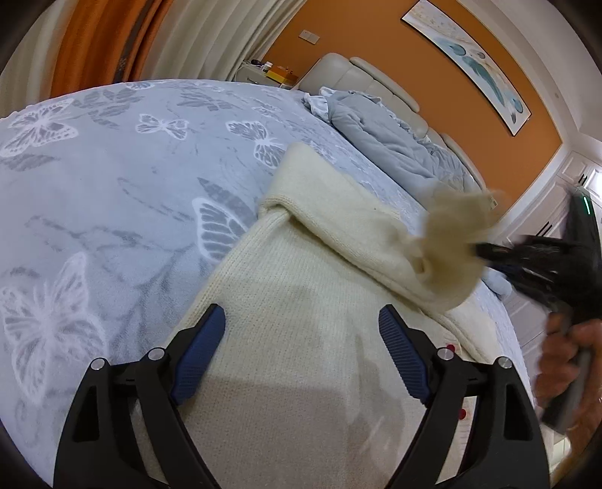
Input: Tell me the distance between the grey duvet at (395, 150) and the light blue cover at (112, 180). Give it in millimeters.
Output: 971
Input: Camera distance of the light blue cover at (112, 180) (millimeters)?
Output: 114
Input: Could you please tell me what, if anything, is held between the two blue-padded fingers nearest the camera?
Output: Nothing appears to be gripped; they are over the cream knitted garment.
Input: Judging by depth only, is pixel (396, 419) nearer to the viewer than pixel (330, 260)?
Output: Yes.
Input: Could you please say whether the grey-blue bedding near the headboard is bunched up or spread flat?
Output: It is bunched up in a crumpled heap.
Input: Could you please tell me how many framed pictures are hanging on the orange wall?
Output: There is one picture hanging on the orange wall.
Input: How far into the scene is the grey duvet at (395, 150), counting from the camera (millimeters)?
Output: 852
